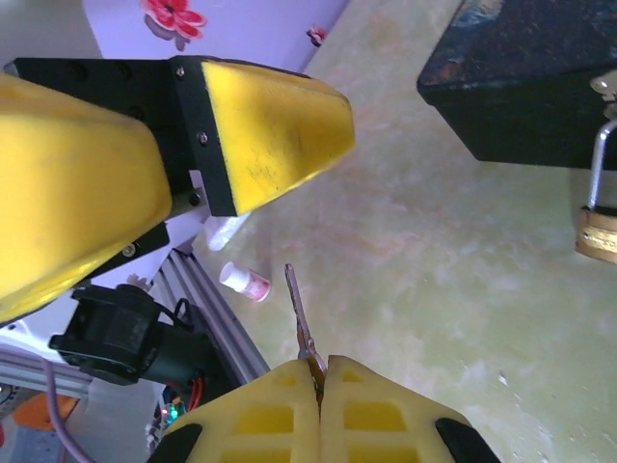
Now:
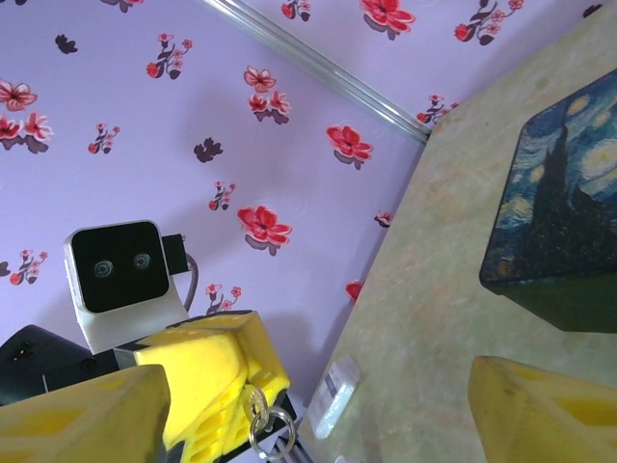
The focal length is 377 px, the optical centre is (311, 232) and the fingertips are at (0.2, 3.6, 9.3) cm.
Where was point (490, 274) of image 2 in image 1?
[430, 78]
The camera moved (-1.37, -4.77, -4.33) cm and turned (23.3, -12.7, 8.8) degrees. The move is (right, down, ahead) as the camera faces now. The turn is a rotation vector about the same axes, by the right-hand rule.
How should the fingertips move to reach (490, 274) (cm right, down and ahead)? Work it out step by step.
Same point in image 1: (430, 78)
Lens distortion: small
Without the rotation = (430, 78) rotated by (-23.3, 12.7, -8.8) degrees = (501, 211)
Disparity in y = 211 − 274 = -63 px
Pixels from centre = 211 − 232 = -21 px
Depth = (focal length × move down − pixels from centre × move ahead) / disparity = (377 × (-4.77) − (-21) × (-4.33)) / (-63) = (-1798.29 − 90.93) / (-63) = -1889.22 / (-63) = 30.0 cm
Right of the camera ≈ 14.4 cm
Down from the camera ≈ 3.4 cm
Offset = (right, down, depth) − fingertips = (14.4, 3.4, 30.0) − (0.2, 3.6, 9.3) = (14.2, -0.2, 20.7) cm
Would the fingertips close on that exact spot? no
